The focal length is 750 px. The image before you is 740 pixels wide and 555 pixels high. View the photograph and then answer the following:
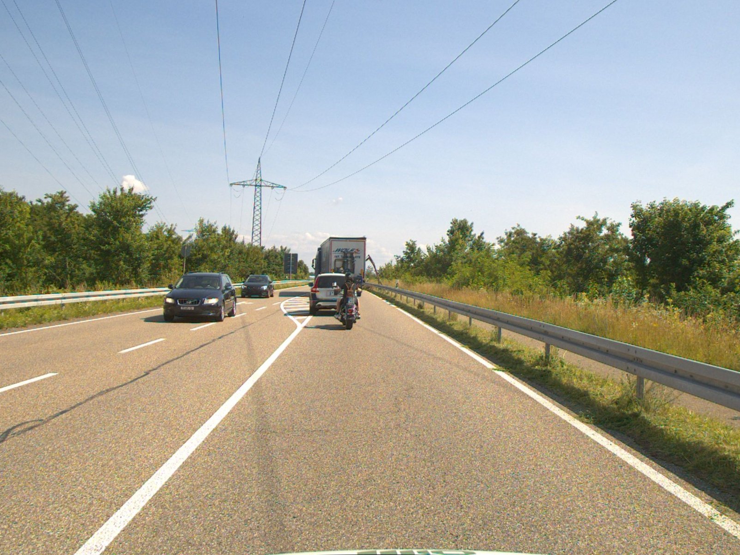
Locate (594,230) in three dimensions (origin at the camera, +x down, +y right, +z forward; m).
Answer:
(-2.78, 13.93, 46.14)

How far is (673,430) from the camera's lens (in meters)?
6.96

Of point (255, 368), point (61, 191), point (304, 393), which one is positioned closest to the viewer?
point (304, 393)

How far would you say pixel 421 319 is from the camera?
25.6m

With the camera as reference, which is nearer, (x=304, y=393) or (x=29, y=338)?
(x=304, y=393)

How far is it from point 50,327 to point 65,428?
14.0 meters

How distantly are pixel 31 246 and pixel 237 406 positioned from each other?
34.9 meters

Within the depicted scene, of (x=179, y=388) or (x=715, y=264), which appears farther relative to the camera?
(x=715, y=264)

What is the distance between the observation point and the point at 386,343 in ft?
54.0

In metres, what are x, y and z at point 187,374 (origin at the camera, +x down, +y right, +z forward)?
(1.37, -2.69, 11.06)

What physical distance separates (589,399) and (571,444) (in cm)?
241

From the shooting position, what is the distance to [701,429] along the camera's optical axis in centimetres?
701

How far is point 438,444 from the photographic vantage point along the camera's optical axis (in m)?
6.74

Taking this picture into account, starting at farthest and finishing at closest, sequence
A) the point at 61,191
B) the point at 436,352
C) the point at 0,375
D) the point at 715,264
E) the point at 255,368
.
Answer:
the point at 61,191 > the point at 715,264 > the point at 436,352 > the point at 255,368 > the point at 0,375

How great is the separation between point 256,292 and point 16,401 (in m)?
39.7

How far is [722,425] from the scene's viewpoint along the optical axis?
24.9 feet

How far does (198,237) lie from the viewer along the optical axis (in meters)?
67.2

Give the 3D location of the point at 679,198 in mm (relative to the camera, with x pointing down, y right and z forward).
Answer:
(-3662, 15119, 36301)

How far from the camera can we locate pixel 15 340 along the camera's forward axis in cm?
1639

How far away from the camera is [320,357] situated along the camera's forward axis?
536 inches

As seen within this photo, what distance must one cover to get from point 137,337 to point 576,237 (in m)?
34.1

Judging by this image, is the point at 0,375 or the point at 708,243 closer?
the point at 0,375

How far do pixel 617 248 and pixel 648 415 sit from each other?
40712 millimetres
